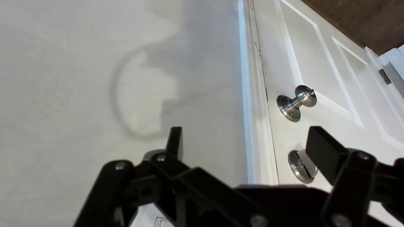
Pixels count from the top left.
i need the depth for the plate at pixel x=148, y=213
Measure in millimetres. I'd say 226 millimetres.
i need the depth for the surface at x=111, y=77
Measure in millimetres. I'd say 290 millimetres.
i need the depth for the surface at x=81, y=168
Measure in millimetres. I'd say 221 millimetres.
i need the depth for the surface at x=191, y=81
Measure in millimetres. I'd say 368 millimetres.
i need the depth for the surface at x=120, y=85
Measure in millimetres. I'd say 291 millimetres.
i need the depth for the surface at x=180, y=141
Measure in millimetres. I'd say 143 millimetres.
